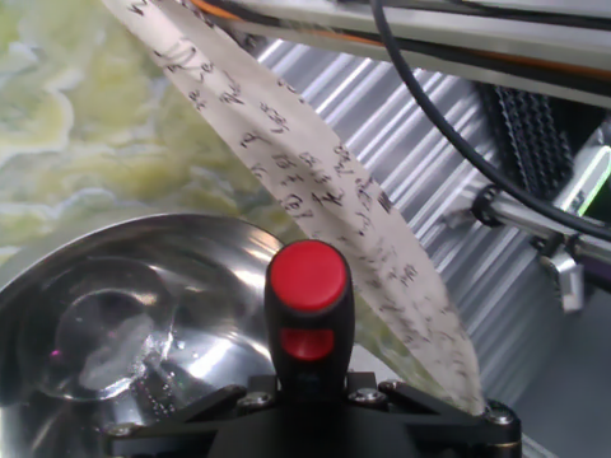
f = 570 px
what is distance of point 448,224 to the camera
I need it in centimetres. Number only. 74.1
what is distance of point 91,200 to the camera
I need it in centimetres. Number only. 44.9
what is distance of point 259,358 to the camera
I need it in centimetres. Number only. 48.8
